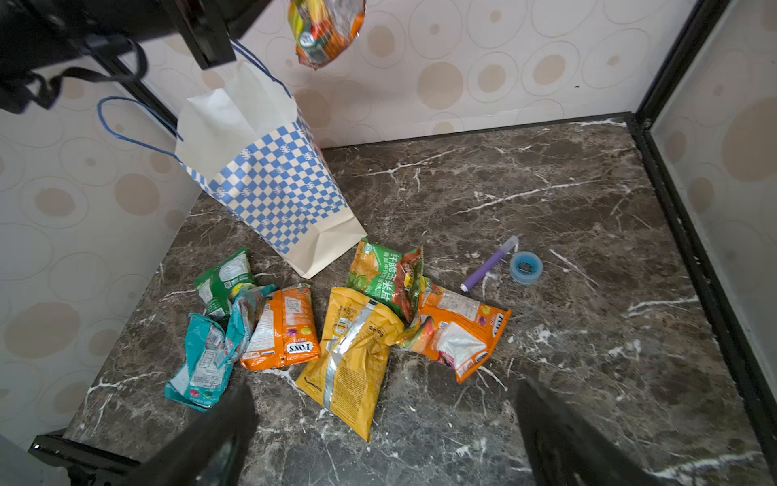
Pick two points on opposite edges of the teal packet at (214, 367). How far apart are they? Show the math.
True span ~ 8.3 cm
Edges: (186, 358), (230, 373)
Span in pixels = sqrt((230 - 186)**2 + (373 - 358)**2) = 46 px
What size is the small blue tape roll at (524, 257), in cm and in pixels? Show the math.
True span ~ 5.6 cm
Edges: (518, 282), (533, 253)
Span in pixels = sqrt((533 - 518)**2 + (282 - 253)**2) = 33 px
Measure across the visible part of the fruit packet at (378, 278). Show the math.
True span ~ 13.2 cm
Edges: (349, 273), (419, 285)
Span in pixels = sqrt((419 - 349)**2 + (285 - 273)**2) = 71 px
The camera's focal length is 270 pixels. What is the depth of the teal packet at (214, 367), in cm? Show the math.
Distance from the camera = focal length * true span / span in pixels = 270 * 8.3 / 46 = 48.7 cm
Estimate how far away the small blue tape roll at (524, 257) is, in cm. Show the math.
Distance from the camera = focal length * true span / span in pixels = 270 * 5.6 / 33 = 45.8 cm
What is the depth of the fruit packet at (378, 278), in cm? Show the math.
Distance from the camera = focal length * true span / span in pixels = 270 * 13.2 / 71 = 50.2 cm
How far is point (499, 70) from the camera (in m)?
0.578
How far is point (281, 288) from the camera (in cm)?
58.5
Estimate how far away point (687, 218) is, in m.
0.484
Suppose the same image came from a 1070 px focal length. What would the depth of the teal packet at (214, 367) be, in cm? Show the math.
Distance from the camera = focal length * true span / span in pixels = 1070 * 8.3 / 46 = 193.1 cm
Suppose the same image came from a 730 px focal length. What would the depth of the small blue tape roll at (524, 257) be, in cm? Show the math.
Distance from the camera = focal length * true span / span in pixels = 730 * 5.6 / 33 = 123.9 cm
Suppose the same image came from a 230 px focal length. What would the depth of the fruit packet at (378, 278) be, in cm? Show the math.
Distance from the camera = focal length * true span / span in pixels = 230 * 13.2 / 71 = 42.8 cm
